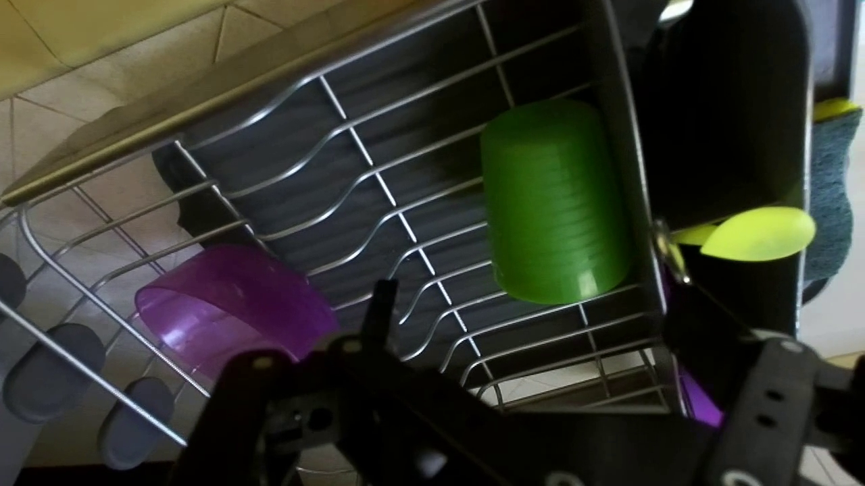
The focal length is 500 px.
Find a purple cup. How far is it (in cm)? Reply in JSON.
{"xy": [234, 303], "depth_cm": 25.0}
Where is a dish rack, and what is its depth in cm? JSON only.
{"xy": [443, 290], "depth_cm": 34.7}
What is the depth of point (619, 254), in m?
0.24
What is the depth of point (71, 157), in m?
0.21
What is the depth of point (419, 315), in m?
0.35
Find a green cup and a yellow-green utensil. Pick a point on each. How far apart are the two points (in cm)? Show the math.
Green cup: at (553, 202), depth ≈ 22.8 cm
Yellow-green utensil: at (761, 233), depth ≈ 18.1 cm
Gap across the image ≈ 6.6 cm
Depth gap = 22.8 − 18.1 = 4.7 cm
Distance = √(gap across the image² + depth gap²) = √(6.6² + 4.7²) = 8.1 cm
